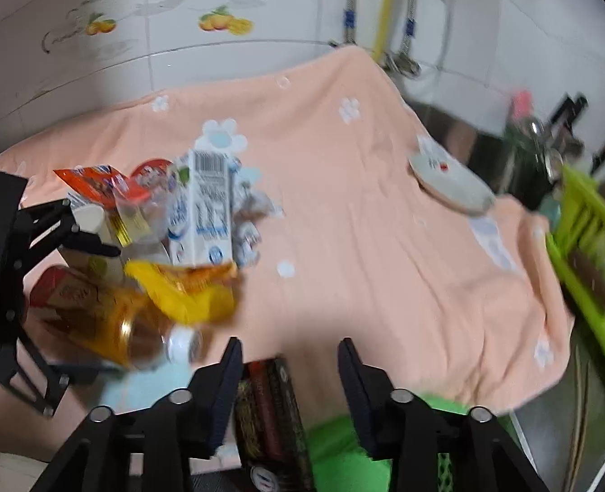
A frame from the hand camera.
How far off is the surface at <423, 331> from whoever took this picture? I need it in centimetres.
24.1 centimetres
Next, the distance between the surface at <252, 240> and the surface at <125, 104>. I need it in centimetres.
41.1 centimetres
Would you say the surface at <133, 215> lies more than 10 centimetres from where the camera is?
Yep
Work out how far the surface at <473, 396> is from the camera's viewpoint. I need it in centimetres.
21.6 centimetres
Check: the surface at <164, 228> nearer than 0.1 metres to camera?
Nope
